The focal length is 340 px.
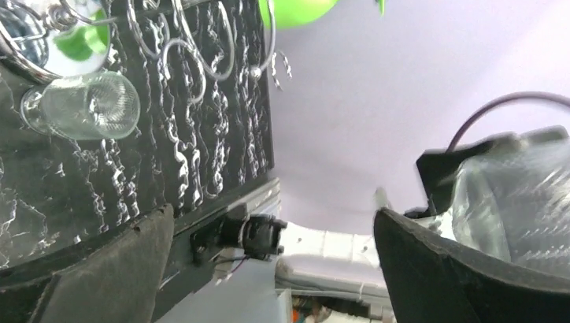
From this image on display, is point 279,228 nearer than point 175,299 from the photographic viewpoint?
No

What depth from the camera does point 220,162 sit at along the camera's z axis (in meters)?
0.72

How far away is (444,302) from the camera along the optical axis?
0.284 ft

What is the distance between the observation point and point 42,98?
34.3cm

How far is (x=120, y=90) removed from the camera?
35.4 centimetres

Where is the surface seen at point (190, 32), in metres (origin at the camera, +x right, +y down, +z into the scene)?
(-0.173, -0.236, 0.625)

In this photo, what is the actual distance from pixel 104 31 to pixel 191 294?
468 mm

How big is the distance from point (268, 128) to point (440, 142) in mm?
428

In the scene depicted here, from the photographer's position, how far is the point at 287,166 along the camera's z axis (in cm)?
95.4

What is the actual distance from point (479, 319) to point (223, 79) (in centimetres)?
70.7

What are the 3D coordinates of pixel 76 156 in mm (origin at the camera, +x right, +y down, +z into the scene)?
(-264, -6, 422)

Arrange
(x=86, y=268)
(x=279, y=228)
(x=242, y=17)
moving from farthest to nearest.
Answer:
(x=242, y=17), (x=279, y=228), (x=86, y=268)

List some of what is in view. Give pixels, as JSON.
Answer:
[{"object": "wire rack", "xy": [179, 9]}]

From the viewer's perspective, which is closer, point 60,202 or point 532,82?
point 60,202

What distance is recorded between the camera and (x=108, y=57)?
0.46 metres

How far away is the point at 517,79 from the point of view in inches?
27.75

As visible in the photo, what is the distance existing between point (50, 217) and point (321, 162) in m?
0.64

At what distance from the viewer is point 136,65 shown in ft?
1.67
